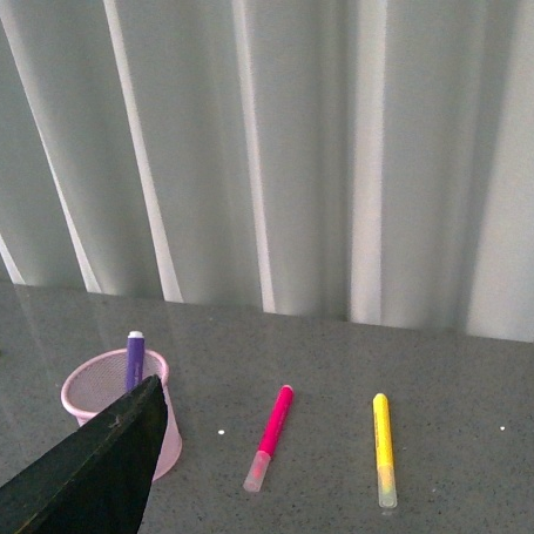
<question>If the image is turned a quarter turn counterclockwise, does the pink pen at pixel (252, 484) end up higher or lower than the purple pen at pixel (135, 351)?
a) higher
b) lower</question>
<answer>a) higher</answer>
<question>Which direction, left or right, is a sideways-moving arm going if it passes over the purple pen at pixel (135, 351) before the pink pen at pixel (252, 484)?
a) left
b) right</question>
<answer>b) right</answer>
